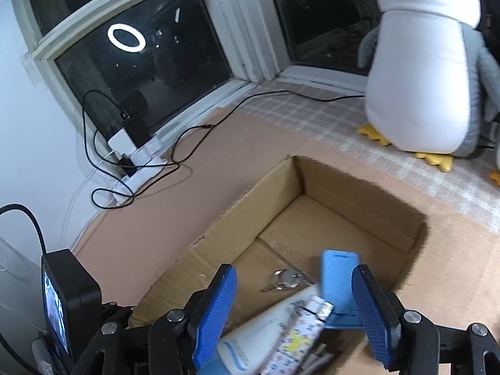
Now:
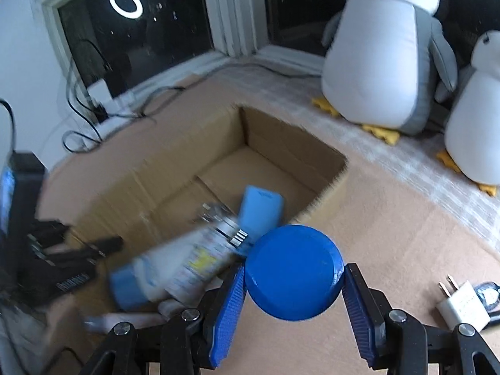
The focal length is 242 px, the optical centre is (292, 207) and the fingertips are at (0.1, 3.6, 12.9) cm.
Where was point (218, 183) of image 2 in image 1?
[284, 243]
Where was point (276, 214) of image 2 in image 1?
[355, 273]
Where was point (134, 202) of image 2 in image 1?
[197, 278]
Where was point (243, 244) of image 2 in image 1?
[330, 316]
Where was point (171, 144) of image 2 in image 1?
[227, 211]
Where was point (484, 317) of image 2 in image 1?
out of view
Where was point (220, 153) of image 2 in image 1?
[278, 208]
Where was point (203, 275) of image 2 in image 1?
[297, 356]
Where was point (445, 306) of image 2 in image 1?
out of view
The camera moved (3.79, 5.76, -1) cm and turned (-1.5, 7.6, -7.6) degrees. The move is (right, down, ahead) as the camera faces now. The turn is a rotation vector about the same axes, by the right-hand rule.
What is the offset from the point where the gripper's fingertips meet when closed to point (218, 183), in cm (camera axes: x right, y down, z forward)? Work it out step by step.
Same point in image 1: (284, 243)
Lens distortion: small
Without the rotation = (284, 243) rotated by (1.5, -7.6, 7.6) degrees = (247, 234)
Shift in y = 234 - 183 = 51 px
Pixels from centre = 234 - 207 = 27 px
Depth = (focal length * move down - pixels from centre * move ahead) / shift = (242 * 5.76 - 27 * (-1)) / 51 = (1393.92 - (-27)) / 51 = 1420.92 / 51 = 27.9 cm
Right of the camera ≈ -8.8 cm
Down from the camera ≈ -2.8 cm
From the fingertips = (right, down, depth) - fingertips = (-8.8, -2.8, 27.9) - (0.1, 3.6, 12.9) = (-8.9, -6.4, 15.0) cm
Between the fingers? no
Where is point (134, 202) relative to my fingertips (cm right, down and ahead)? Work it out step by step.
Same point in image 1: (197, 278)
Lens distortion: too large to triangulate
Estimated depth ≈ 23.3 cm
Right of the camera ≈ -18.1 cm
Down from the camera ≈ -0.5 cm
From the fingertips = (right, down, depth) - fingertips = (-18.1, -0.5, 23.3) - (0.1, 3.6, 12.9) = (-18.2, -4.1, 10.4) cm
Between the fingers? no
